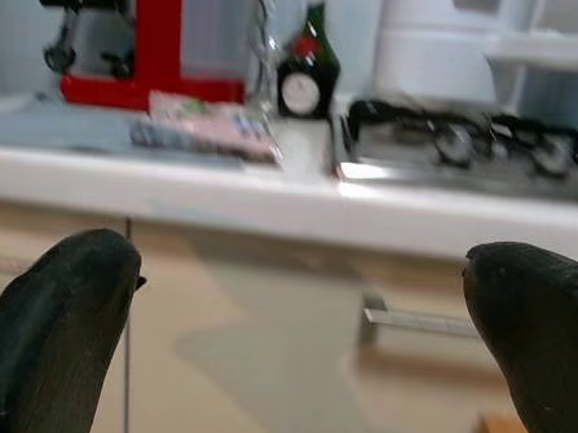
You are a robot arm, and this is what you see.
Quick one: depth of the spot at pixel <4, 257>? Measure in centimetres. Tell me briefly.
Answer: Maybe 41.5 cm.
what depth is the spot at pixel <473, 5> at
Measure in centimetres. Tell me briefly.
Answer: 62.0 cm from the camera.
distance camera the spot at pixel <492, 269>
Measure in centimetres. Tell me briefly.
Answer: Roughly 9.5 cm.
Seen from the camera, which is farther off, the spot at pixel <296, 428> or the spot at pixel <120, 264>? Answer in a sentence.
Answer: The spot at pixel <296, 428> lies farther out.
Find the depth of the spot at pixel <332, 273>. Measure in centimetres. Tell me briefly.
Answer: Depth: 39.7 cm.
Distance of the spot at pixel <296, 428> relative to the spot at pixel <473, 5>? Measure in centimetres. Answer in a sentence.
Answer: The distance is about 50.8 cm.
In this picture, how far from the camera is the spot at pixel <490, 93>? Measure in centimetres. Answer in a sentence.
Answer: Its depth is about 65.5 cm.
